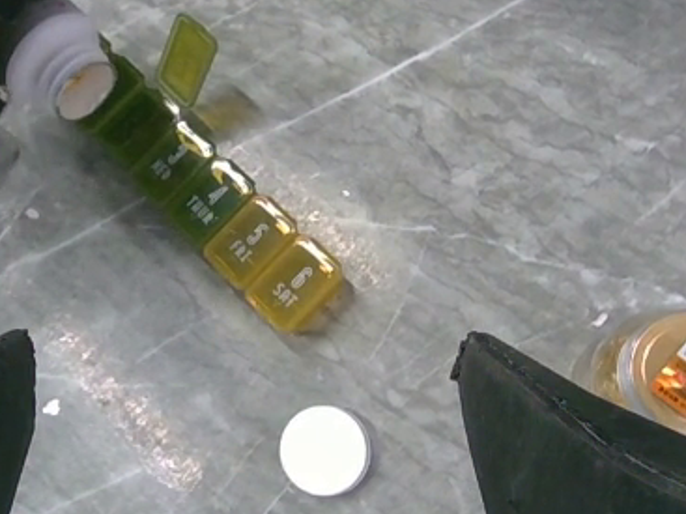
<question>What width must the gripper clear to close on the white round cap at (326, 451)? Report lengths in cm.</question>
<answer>4 cm or so.</answer>
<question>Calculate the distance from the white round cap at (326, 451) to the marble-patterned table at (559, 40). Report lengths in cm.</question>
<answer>About 23 cm, straight-line.</answer>
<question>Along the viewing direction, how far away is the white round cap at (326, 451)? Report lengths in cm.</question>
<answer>Around 32 cm.</answer>
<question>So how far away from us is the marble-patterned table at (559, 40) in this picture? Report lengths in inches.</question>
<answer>Approximately 14 in.</answer>
